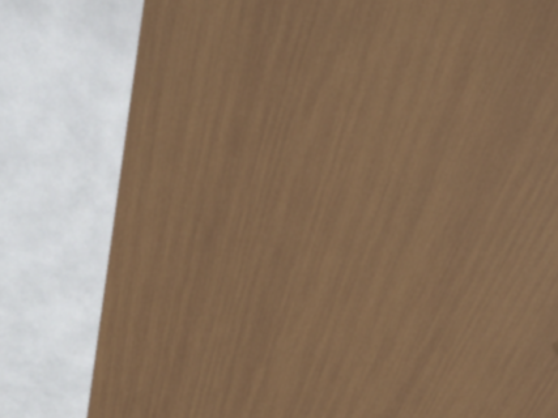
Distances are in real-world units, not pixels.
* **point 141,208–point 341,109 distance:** 7.7 cm
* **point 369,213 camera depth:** 18.3 cm
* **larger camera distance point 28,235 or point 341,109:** Point 28,235
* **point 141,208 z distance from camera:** 19.0 cm
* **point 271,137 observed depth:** 17.4 cm
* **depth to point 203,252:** 19.6 cm
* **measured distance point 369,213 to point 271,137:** 4.2 cm
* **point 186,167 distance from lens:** 18.2 cm
